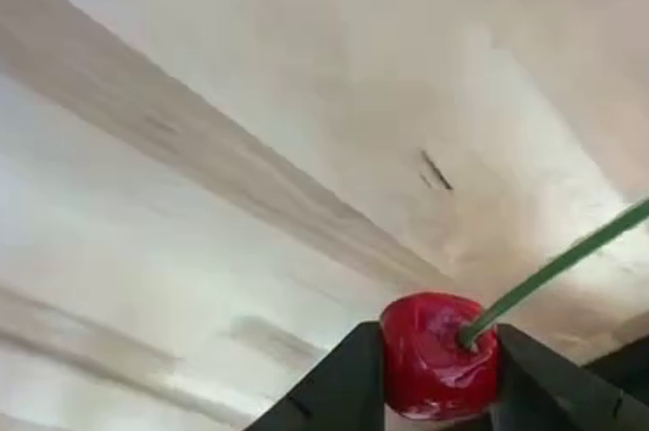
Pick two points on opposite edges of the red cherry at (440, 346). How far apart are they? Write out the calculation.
Physical size ≈ 2.1 cm
Opposite edges: (437, 294), (445, 420)
Size in the image = √((445 - 437)² + (420 - 294)²) = 126 px
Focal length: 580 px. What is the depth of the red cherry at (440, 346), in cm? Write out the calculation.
Depth = focal length × physical size / size in the image = 580 × 2.1 / 126 = 9.7 cm
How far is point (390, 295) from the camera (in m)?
0.15
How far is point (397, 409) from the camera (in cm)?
9.7
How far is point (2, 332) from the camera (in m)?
0.14
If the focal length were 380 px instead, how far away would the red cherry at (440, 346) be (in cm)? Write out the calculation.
Depth = focal length × physical size / size in the image = 380 × 2.1 / 126 = 6.3 cm
